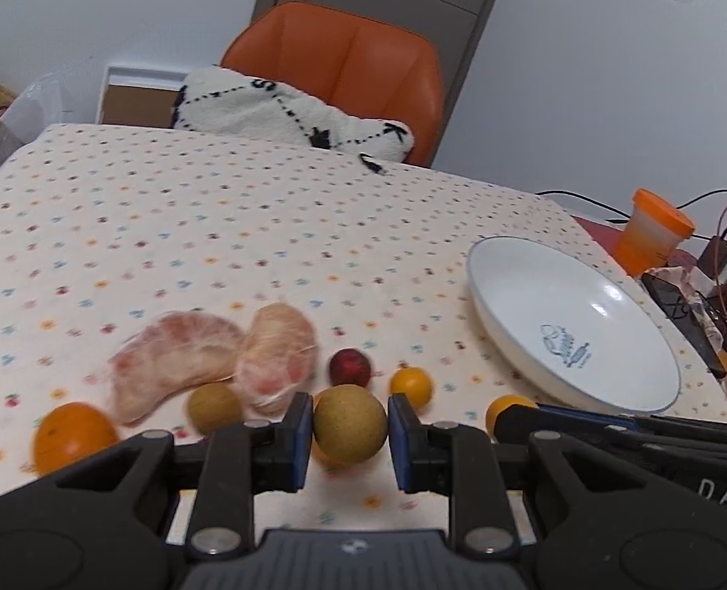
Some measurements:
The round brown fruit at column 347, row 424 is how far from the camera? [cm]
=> 13.6 cm
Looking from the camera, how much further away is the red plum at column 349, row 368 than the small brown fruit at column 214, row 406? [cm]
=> 5.1 cm
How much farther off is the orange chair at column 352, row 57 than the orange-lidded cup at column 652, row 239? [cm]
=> 38.5 cm
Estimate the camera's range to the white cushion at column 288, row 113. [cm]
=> 83.5 cm
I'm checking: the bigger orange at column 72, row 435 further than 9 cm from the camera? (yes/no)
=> yes
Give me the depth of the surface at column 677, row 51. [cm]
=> 86.4 cm
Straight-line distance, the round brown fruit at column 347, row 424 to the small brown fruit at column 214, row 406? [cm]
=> 8.9 cm
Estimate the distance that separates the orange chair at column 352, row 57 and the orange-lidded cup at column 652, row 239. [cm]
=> 71.7 cm
